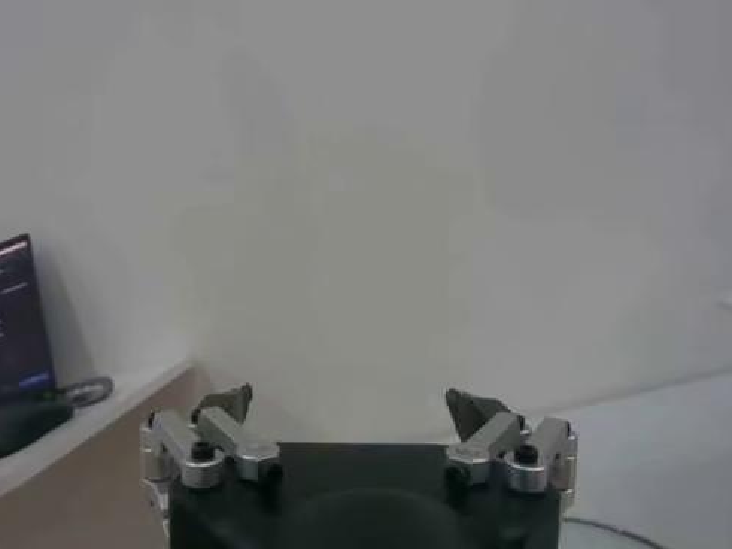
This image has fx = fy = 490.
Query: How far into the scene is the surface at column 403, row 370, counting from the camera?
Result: Its depth is about 67.9 centimetres.
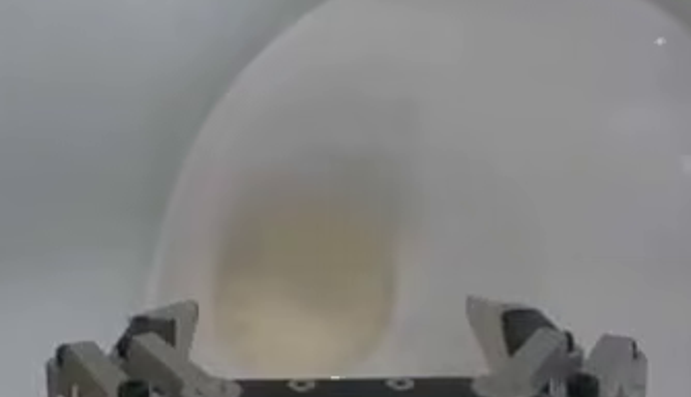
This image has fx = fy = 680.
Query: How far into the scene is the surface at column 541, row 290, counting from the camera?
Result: Its depth is about 33.5 centimetres.
